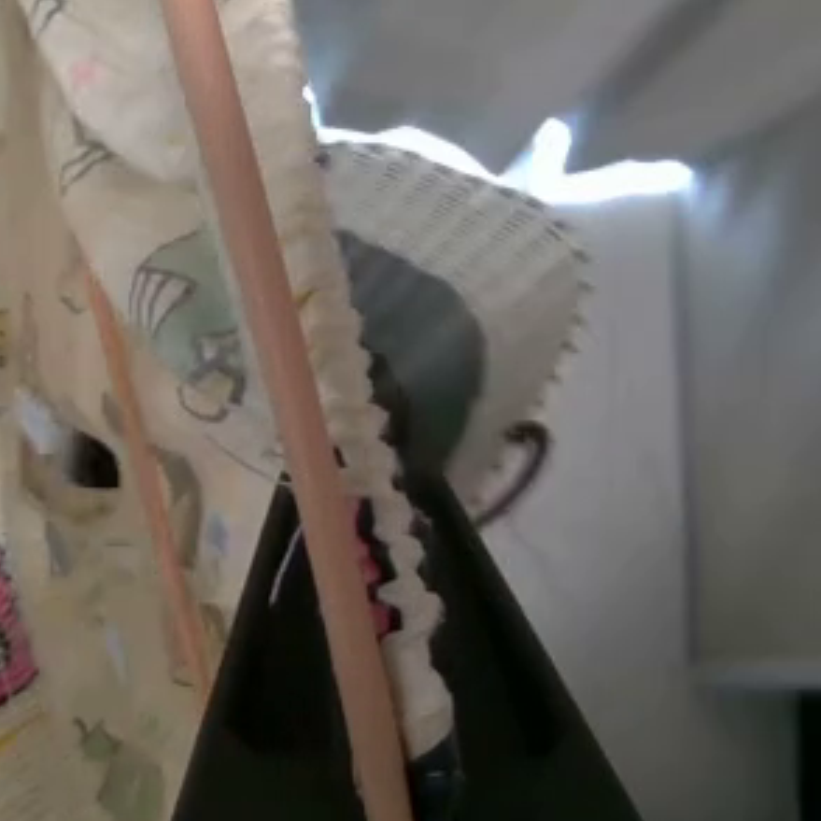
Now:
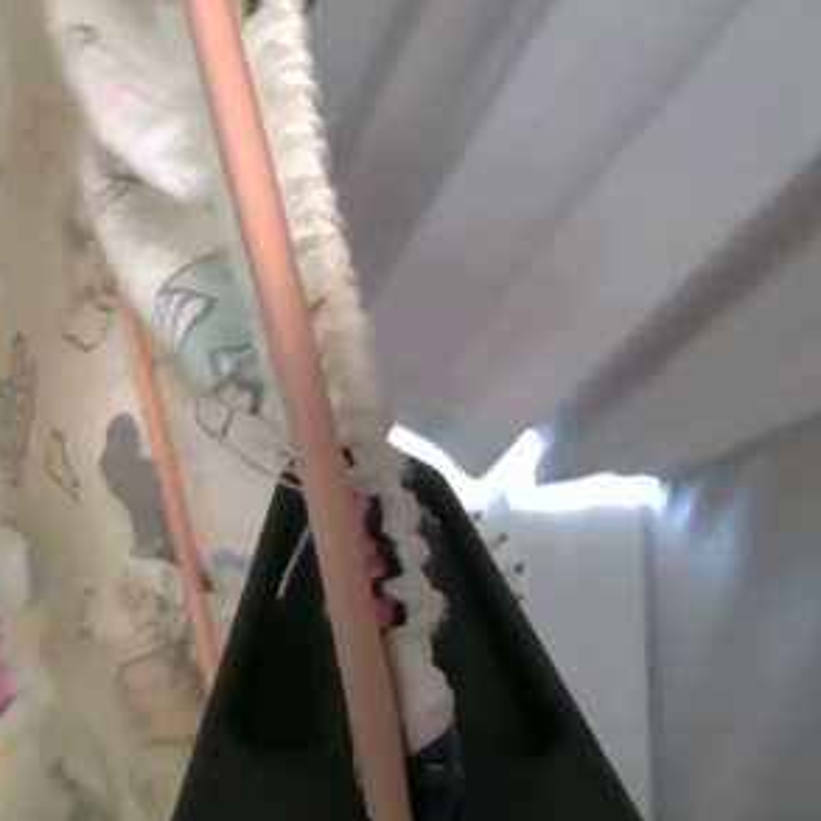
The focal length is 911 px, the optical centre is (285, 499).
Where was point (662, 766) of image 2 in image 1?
[690, 455]
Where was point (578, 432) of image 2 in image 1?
[604, 115]
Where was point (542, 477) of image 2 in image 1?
[569, 166]
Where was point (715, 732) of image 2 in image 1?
[746, 417]
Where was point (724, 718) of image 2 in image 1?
[755, 403]
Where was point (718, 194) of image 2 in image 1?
out of view
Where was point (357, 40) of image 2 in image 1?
out of view
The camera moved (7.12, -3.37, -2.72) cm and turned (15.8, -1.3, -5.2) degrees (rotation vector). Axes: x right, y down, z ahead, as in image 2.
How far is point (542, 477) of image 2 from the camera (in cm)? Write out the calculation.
In image 1: (569, 166)
Lens distortion: small
Without the rotation = (569, 166) rotated by (-15.8, 1.3, 5.2) degrees = (592, 455)
Parallax in x = 592 − 542 = 50 px
Pixels from centre = 592 − 285 = 307 px
Depth = (focal length × move right − pixels from centre × move ahead) / parallax = (911 × 7.12 − 307 × (-2.72)) / 50 = (6486.32 − (-835.04)) / 50 = 7321.36 / 50 = 146.4 cm
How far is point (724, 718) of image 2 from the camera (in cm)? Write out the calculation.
In image 1: (755, 403)
Lens distortion: small
Without the rotation = (755, 403) rotated by (-15.8, 1.3, 5.2) degrees = (785, 702)
Parallax in x = 785 − 724 = 61 px
Pixels from centre = 785 − 285 = 500 px
Depth = (focal length × move right − pixels from centre × move ahead) / parallax = (911 × 7.12 − 500 × (-2.72)) / 61 = (6486.32 − (-1360)) / 61 = 7846.32 / 61 = 128.6 cm
